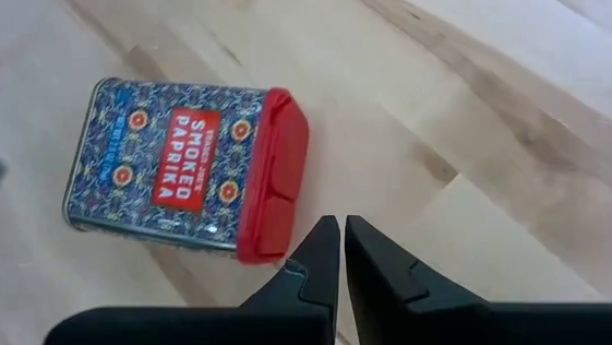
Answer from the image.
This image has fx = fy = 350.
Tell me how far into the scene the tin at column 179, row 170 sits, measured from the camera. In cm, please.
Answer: Its depth is about 13.1 centimetres.
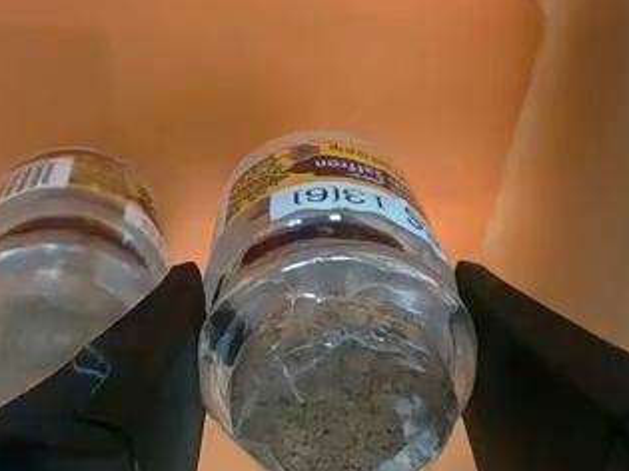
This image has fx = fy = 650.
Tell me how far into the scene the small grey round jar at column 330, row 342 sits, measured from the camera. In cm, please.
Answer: Its depth is about 8.7 centimetres.
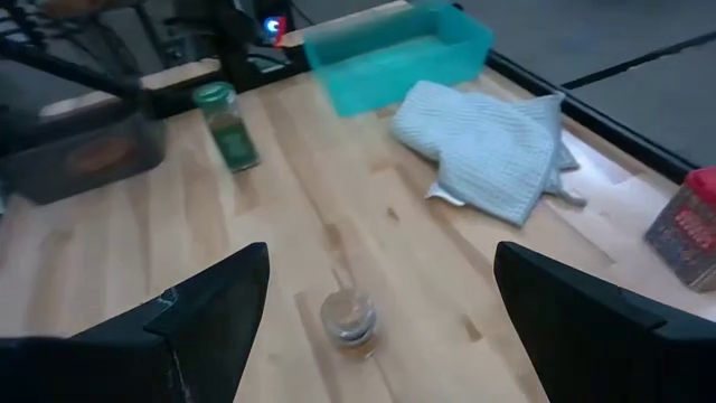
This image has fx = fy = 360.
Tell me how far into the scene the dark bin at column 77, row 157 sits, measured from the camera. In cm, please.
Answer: Its depth is about 45.9 centimetres.
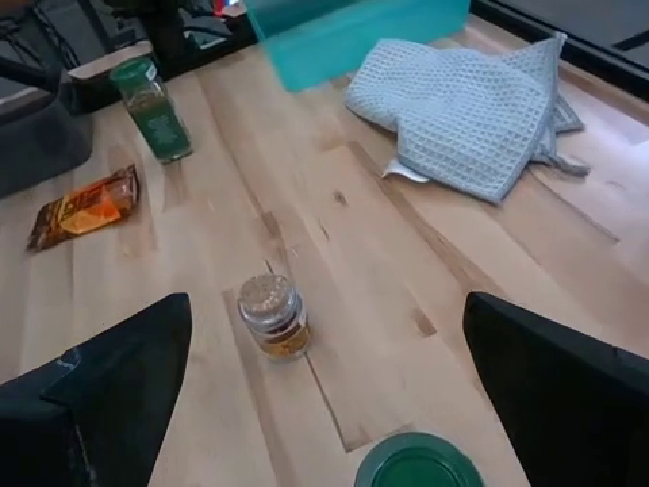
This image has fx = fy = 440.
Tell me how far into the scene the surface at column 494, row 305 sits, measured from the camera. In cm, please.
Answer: Its depth is about 9.8 centimetres.
